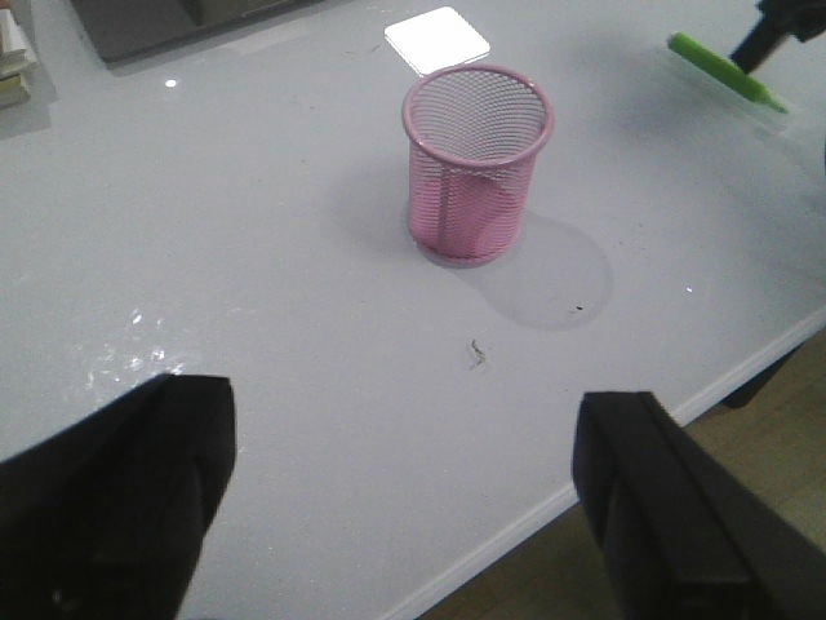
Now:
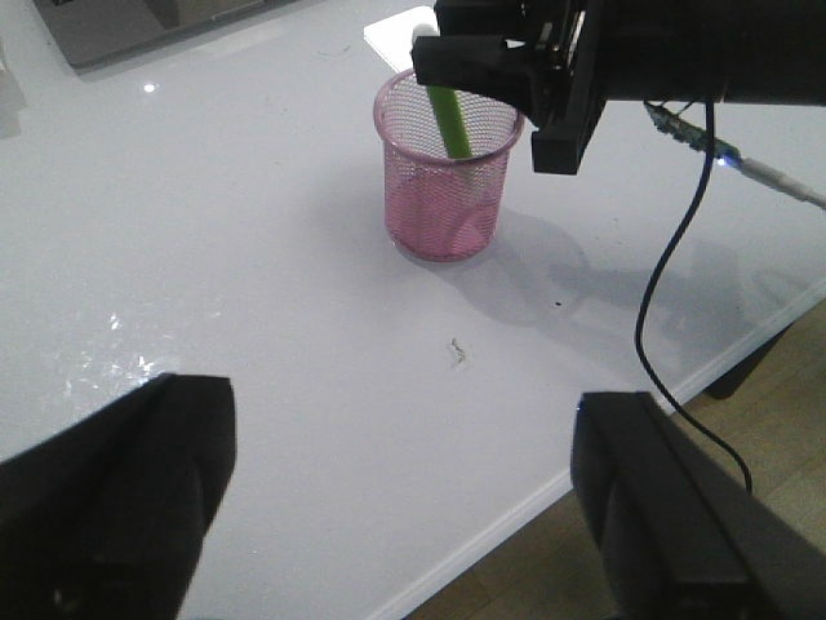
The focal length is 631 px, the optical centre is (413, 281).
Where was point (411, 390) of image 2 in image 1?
[429, 391]
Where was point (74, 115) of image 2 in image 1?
[101, 109]
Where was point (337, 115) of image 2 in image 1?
[361, 114]
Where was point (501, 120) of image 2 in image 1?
[527, 123]
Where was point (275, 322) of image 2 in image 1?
[296, 319]
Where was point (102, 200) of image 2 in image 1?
[128, 194]
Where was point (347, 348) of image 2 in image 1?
[367, 346]
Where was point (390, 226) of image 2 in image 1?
[412, 227]
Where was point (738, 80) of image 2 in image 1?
moved
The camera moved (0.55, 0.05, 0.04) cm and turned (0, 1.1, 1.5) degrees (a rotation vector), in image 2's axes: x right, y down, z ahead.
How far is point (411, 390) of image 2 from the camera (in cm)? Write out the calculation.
Same point in image 1: (429, 391)
Lens distortion: small
Corrected for the turn = (429, 391) rotated by (0, -1.1, -1.5) degrees = (420, 391)
Shift in x = 420 - 411 = 9 px, too small to triangulate
Estimated depth ~ 37.9 cm
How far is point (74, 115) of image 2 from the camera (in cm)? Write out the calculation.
Same point in image 1: (101, 109)
Lens distortion: small
Corrected for the turn = (101, 109) rotated by (0, -1.1, -1.5) degrees = (81, 116)
Shift in x = 81 - 74 = 7 px, too small to triangulate
Estimated depth ~ 50.8 cm
